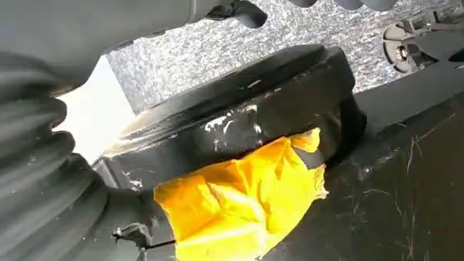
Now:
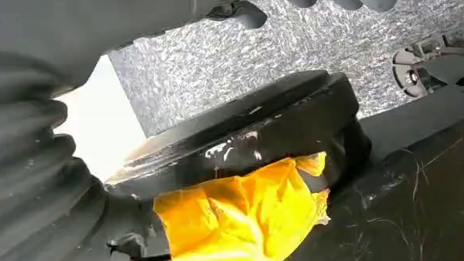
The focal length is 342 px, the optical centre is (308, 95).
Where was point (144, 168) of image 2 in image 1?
[142, 140]
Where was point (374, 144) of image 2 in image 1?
[369, 119]
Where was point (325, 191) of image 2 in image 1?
[321, 167]
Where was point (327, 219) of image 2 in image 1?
[325, 193]
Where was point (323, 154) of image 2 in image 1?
[316, 131]
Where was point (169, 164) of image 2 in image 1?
[168, 137]
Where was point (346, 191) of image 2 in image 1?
[342, 164]
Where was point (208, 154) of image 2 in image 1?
[208, 127]
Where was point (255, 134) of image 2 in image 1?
[254, 108]
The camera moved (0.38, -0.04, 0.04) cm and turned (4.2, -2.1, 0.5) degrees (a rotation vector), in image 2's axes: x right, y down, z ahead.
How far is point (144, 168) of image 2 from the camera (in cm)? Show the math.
In image 1: (142, 140)
Lens distortion: small
With the camera's turn undone = (142, 140) rotated by (-4.2, 2.1, -0.5) degrees = (156, 166)
Disparity in x = 156 − 144 = 12 px
Pixels from centre = 156 − 308 = -152 px
Depth = (focal length × move right − pixels from centre × move ahead) ÷ disparity = (342 × 0.38 − (-152) × 0.04) ÷ 12 = (129.96 − (-6.08)) ÷ 12 = 136.04 ÷ 12 = 11.3 cm
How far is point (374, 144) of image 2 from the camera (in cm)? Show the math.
In image 1: (369, 119)
Lens distortion: small
With the camera's turn undone = (369, 119) rotated by (-4.2, 2.1, -0.5) degrees = (383, 144)
Disparity in x = 383 − 374 = 9 px, too small to triangulate
Depth ≈ 14.9 cm
